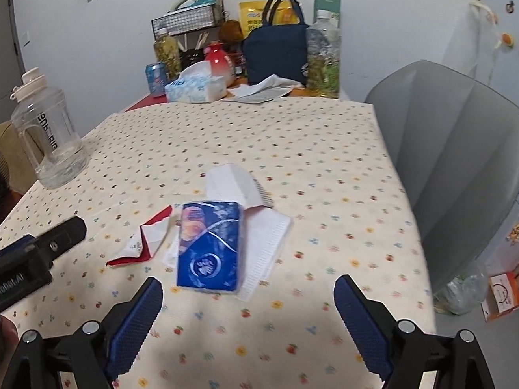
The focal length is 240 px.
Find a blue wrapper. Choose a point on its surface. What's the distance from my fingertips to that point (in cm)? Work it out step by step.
Where the fingertips would meet: pixel (248, 277), depth ~ 12.9 cm
Blue wrapper: pixel (208, 260), depth ~ 18.8 cm
Forward = object depth - fingertip depth = 18.8 - 12.9 = 5.9 cm
Right of the fingertips ~ -3.1 cm
Down from the fingertips ~ 0.2 cm
Straight-line distance = sqrt(forward**2 + right**2 + down**2) = sqrt(5.9**2 + (-3.1)**2 + 0.2**2) = 6.7 cm
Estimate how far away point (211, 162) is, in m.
0.337
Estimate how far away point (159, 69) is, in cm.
61.5
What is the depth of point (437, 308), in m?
0.746
